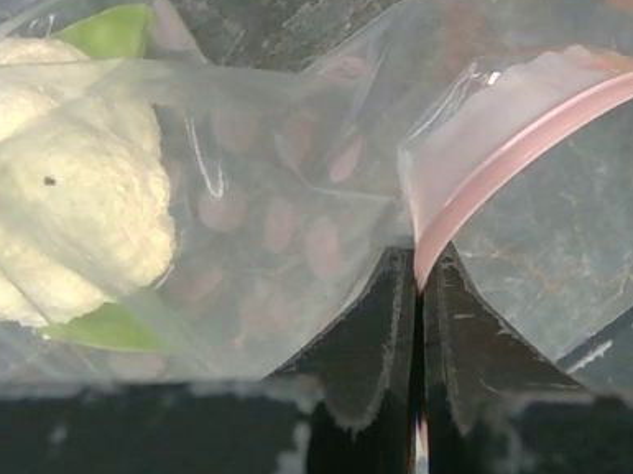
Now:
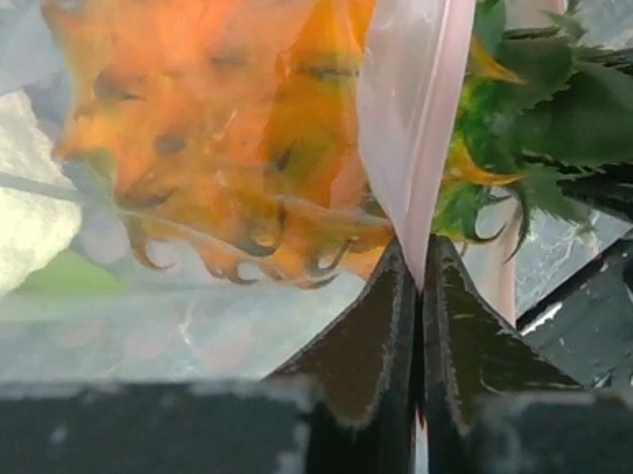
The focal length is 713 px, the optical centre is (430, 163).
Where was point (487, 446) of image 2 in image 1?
on the gripper
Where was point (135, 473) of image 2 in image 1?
on the gripper
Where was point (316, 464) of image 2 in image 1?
on the gripper
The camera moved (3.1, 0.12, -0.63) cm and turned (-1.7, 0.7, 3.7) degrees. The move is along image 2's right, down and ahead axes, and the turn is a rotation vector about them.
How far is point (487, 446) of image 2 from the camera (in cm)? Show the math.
In image 1: it moves with the camera, so can't triangulate
Depth by eye ≈ 3.4 cm
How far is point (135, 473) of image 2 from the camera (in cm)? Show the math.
In image 1: it moves with the camera, so can't triangulate
Depth by eye ≈ 3.1 cm
